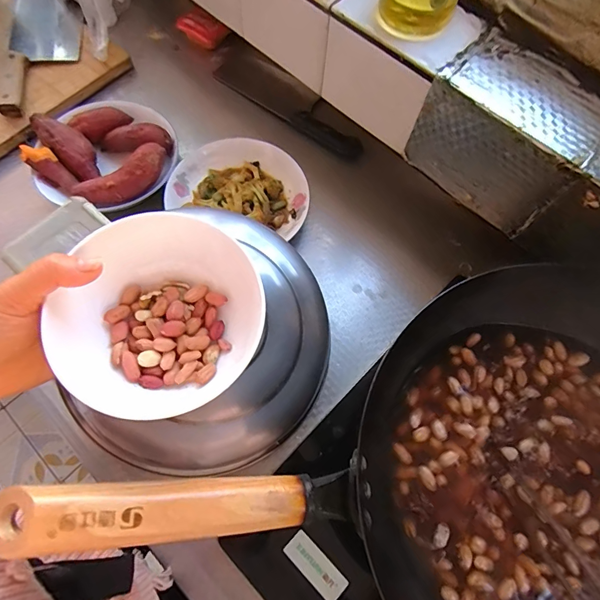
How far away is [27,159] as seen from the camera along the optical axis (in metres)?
0.51

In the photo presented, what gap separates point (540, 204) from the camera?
402 mm

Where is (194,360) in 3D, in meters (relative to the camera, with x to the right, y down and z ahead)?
(-0.073, 0.042, 0.271)

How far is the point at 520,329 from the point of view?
1.261 ft

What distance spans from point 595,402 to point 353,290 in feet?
0.92

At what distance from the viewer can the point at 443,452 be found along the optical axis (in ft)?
1.09

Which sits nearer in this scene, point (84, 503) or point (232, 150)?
point (84, 503)

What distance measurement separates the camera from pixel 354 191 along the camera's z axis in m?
0.62

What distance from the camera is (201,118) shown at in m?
0.65

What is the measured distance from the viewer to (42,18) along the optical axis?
26.22 inches

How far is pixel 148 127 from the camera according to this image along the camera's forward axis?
52.9 cm

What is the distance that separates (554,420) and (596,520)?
81 mm

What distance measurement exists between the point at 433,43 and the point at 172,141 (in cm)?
35.3

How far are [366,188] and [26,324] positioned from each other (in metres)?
0.51

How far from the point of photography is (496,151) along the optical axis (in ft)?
1.30

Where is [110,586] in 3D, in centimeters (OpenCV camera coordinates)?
(-14.5, 21.9, 29.8)

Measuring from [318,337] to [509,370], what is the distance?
192 mm

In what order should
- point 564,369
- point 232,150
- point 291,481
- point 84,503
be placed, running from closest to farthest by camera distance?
point 84,503 < point 291,481 < point 564,369 < point 232,150

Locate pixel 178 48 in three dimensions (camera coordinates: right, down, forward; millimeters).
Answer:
(-208, -430, 666)

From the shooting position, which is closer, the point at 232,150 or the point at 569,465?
the point at 569,465

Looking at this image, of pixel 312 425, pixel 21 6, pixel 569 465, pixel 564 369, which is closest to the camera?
pixel 569 465

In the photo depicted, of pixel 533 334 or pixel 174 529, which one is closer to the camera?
pixel 174 529

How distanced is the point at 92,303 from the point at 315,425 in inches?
11.17
